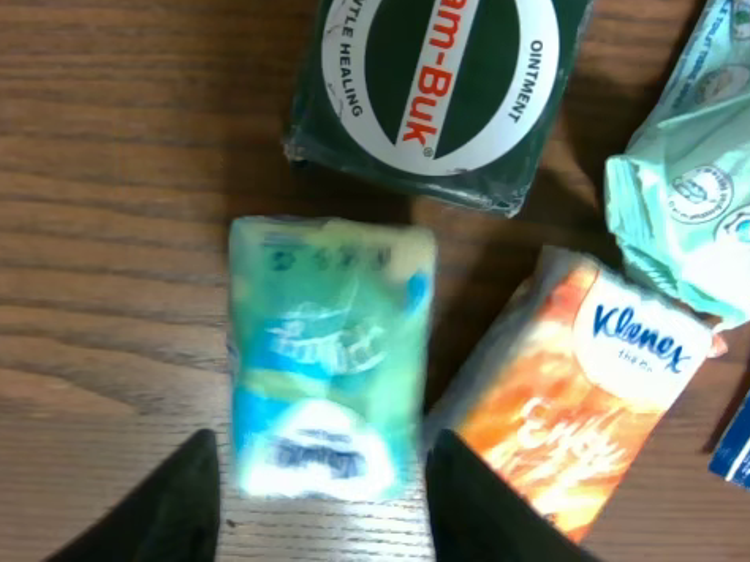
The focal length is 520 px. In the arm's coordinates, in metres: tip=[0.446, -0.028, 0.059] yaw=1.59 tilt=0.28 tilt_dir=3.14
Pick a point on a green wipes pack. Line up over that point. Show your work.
Green wipes pack: at (714, 181)
Spot straight below the gripper: (314, 387)
Gap right in the image ≈ 0.088 m
Gap up in the image ≈ 0.051 m
Image right, in the arm's axes = (cos(yaw), sin(yaw)) = (cos(1.59), sin(1.59)) = (-0.019, 1.000)
Image up, in the arm's axes = (-sin(yaw), cos(yaw)) = (-1.000, -0.019)
Move = gap right · image right + gap up · image up = 0.088 · (-0.019, 1.000) + 0.051 · (-1.000, -0.019) = (-0.053, 0.087) m
Target = tip + move = (0.446, -0.028) + (-0.053, 0.087) = (0.393, 0.059) m
Length of the move = √((-0.053)² + 0.087²) = 0.102 m
Lined up already (within 0.02 m)? 0.102 ≥ 0.02, so no
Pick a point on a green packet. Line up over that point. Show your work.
Green packet: at (435, 73)
Spot straight below the gripper: (314, 387)
Gap right in the image ≈ 0.027 m
Gap up in the image ≈ 0.075 m
Image right, in the arm's axes = (cos(yaw), sin(yaw)) = (cos(1.59), sin(1.59)) = (-0.019, 1.000)
Image up, in the arm's axes = (-sin(yaw), cos(yaw)) = (-1.000, -0.019)
Move = gap right · image right + gap up · image up = 0.027 · (-0.019, 1.000) + 0.075 · (-1.000, -0.019) = (-0.076, 0.026) m
Target = tip + move = (0.446, -0.028) + (-0.076, 0.026) = (0.370, -0.002) m
Length of the move = √((-0.076)² + 0.026²) = 0.080 m
Lined up already (within 0.02 m)? 0.080 ≥ 0.02, so no
